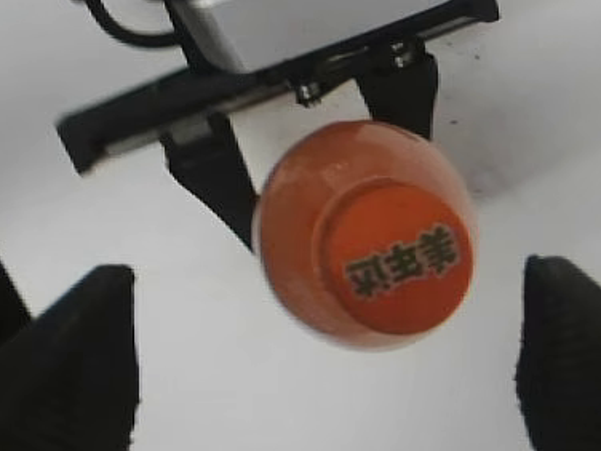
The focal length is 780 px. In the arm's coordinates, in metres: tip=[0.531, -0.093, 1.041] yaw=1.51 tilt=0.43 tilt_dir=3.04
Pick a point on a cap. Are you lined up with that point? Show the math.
Cap: at (395, 253)
Where the gripper would land: (329, 294)
Gap right in the image: about 0.012 m
Gap up in the image: about 0.008 m
Image right, in the arm's axes = (cos(yaw), sin(yaw)) = (cos(1.51), sin(1.51)) = (0.061, 0.998)
Image up, in the arm's axes = (-sin(yaw), cos(yaw)) = (-0.998, 0.061)
Move = gap right * image right + gap up * image up = 0.012 * (0.061, 0.998) + 0.008 * (-0.998, 0.061) = (-0.007, 0.012) m
New position = tip + move = (0.531, -0.093) + (-0.007, 0.012) = (0.524, -0.081) m
Length of the move = sqrt((-0.007)^2 + 0.012^2) = 0.014 m
Lined up (within 0.02 m)? 0.014 < 0.02, so yes
